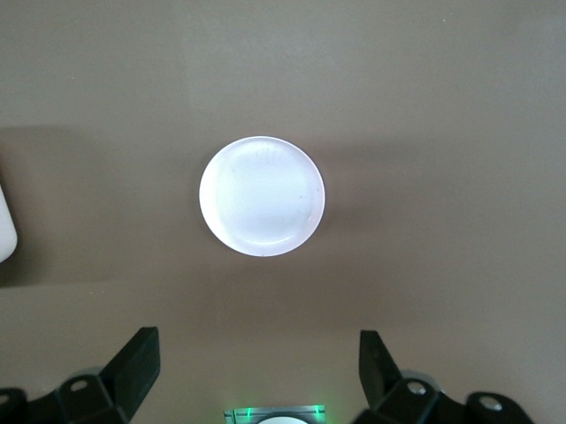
Is pixel (53, 215) more than 0.4 m from where the picture was taken? Yes
Please report the distance between the lens and the pink plate at (263, 197). ~0.522 m
Give me the depth of pixel (75, 196). ~0.528 m
How far off is pixel (460, 288) from whoever took this picture? ~0.571 m
